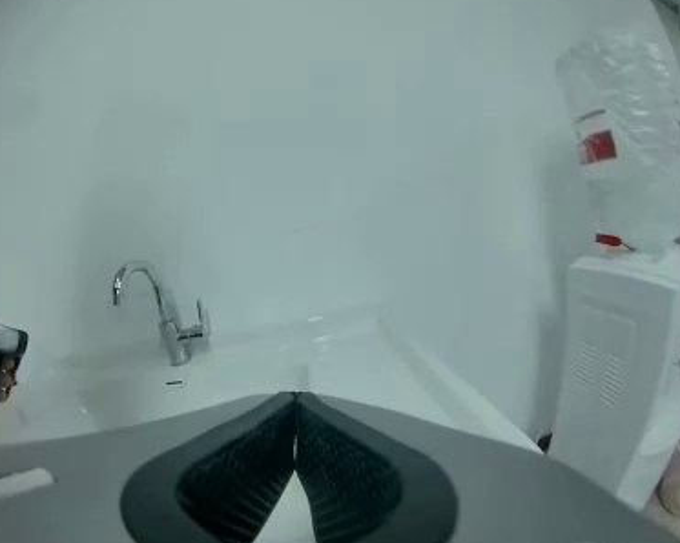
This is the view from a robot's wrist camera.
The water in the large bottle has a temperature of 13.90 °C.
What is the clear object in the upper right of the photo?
It is a large clear plastic water bottle with a red and white label.
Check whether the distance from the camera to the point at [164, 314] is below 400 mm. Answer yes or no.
No.
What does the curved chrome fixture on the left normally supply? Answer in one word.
Water
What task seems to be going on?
A gripper is being held over a white sink area, but the exact task isn't clear.
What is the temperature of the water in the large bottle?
13.90 °C
